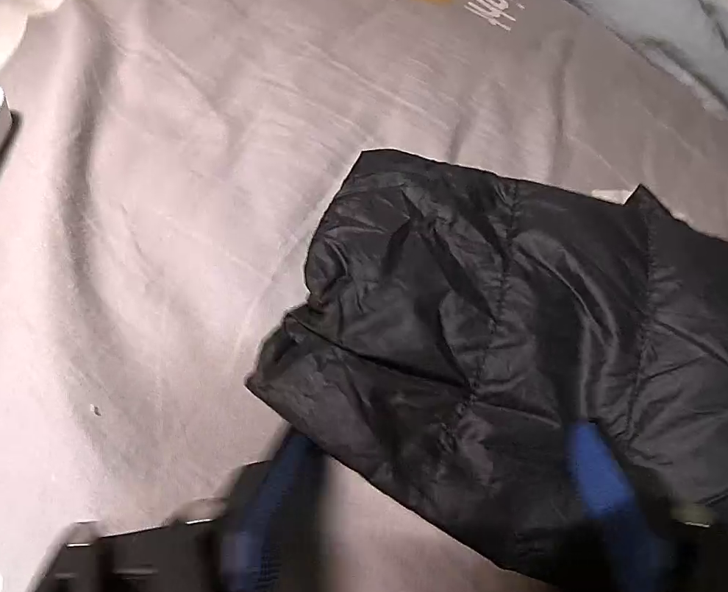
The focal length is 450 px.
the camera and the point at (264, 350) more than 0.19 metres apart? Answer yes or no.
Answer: No.
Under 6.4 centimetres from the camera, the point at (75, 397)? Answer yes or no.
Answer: No.
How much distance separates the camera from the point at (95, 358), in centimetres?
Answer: 10.6 centimetres.
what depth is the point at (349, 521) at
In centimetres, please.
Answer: 10.6 centimetres.
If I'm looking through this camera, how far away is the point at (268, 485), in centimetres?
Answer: 9.3 centimetres.
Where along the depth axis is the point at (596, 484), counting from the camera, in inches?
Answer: 3.4 inches.
